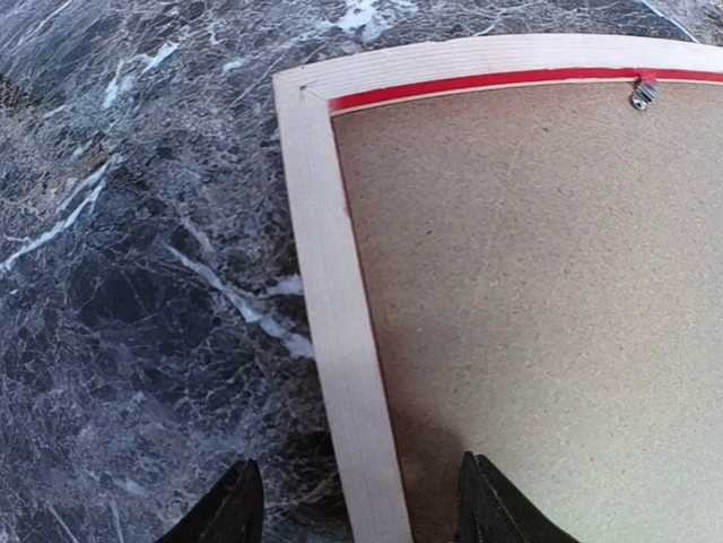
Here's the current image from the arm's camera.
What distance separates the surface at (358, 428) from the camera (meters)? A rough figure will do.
I'd estimate 0.10 meters.
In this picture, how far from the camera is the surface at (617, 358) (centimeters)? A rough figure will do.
10 centimeters, roughly.
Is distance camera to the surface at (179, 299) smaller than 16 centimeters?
yes
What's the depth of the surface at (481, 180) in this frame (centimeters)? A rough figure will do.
Depth: 12 centimeters.
